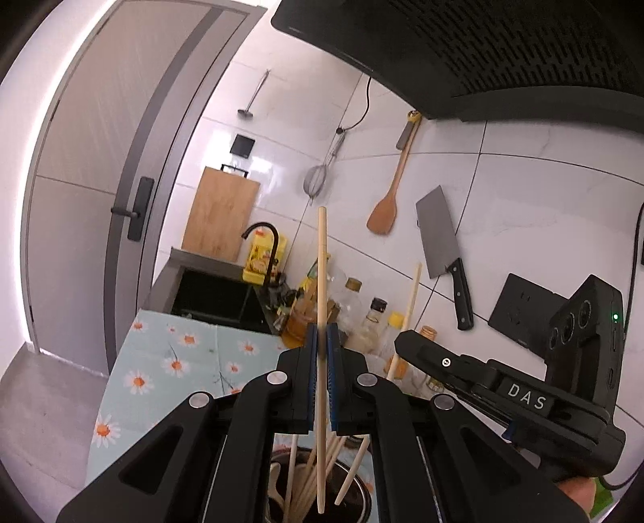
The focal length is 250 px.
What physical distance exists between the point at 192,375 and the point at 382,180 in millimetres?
677

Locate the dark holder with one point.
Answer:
(358, 483)

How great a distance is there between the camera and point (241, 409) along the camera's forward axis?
6.3 centimetres

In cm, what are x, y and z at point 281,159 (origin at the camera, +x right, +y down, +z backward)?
(-18.2, -47.4, -100.0)

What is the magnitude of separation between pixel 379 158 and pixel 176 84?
3.021ft

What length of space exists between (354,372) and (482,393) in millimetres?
65

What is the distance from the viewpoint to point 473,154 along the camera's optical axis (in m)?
0.404

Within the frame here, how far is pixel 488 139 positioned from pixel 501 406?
0.506 meters

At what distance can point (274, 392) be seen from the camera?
0.072m

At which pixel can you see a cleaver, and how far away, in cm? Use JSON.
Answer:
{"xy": [441, 250], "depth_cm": 43.4}

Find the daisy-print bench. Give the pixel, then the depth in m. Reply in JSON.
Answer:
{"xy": [169, 362], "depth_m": 0.406}

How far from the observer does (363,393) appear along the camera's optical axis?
0.240 ft

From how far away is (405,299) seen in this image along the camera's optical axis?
50.1cm

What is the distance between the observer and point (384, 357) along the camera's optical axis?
1.473 ft

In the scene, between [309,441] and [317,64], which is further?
[317,64]

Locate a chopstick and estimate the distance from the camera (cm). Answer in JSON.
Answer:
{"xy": [321, 282], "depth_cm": 13.3}

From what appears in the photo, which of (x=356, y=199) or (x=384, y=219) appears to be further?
(x=356, y=199)

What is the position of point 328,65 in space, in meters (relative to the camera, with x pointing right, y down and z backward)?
(0.023, -0.984, -0.908)

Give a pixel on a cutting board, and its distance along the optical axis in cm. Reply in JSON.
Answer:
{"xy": [221, 213], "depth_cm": 96.0}

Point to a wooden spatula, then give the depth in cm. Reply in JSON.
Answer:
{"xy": [387, 209], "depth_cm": 60.6}

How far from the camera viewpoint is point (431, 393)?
1.071ft

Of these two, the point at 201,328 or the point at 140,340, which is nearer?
the point at 140,340

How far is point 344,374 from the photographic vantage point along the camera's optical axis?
84mm
